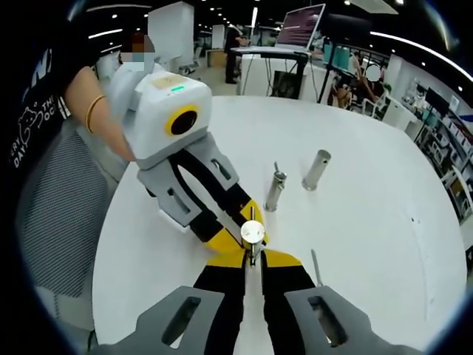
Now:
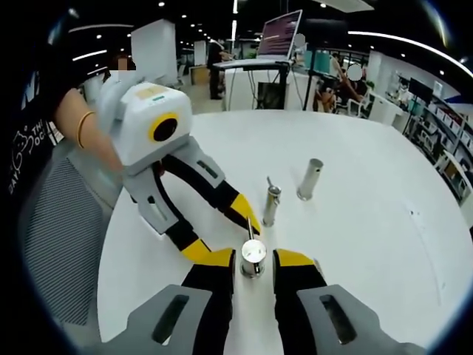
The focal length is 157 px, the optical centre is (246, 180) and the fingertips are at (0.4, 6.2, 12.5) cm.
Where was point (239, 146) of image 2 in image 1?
[250, 130]
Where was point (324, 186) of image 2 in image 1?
[330, 179]
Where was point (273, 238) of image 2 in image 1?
[274, 224]
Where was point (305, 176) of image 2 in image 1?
[312, 167]
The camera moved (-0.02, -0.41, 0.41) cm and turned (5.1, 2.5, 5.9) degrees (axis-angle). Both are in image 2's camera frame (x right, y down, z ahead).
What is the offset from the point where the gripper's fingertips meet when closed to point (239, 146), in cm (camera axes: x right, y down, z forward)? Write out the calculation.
Same point in image 1: (250, 130)
Lens distortion: small
With the camera's turn undone = (250, 130) rotated by (-5.1, -2.5, -5.9) degrees = (239, 145)
Disparity in y = 145 - 146 = -1 px, too small to triangulate
Estimated depth ≈ 32.9 cm
Right of the camera ≈ -1.7 cm
Down from the camera ≈ -7.3 cm
From the fingertips = (right, down, depth) - fingertips = (-1.7, -7.3, 32.9) - (0.4, 6.2, 12.5) = (-2.1, -13.5, 20.4) cm
Between the fingers? no
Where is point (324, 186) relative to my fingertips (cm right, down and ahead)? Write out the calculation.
Same point in image 1: (330, 179)
Lens distortion: small
With the camera's turn undone = (330, 179) rotated by (-5.1, -2.5, -5.9) degrees = (322, 185)
Disparity in x = 322 - 324 = -2 px, too small to triangulate
Estimated depth ≈ 24.7 cm
Right of the camera ≈ 13.5 cm
Down from the camera ≈ 1.1 cm
From the fingertips = (right, down, depth) - fingertips = (13.5, 1.1, 24.7) - (0.4, 6.2, 12.5) = (13.1, -5.1, 12.2) cm
Between the fingers? no
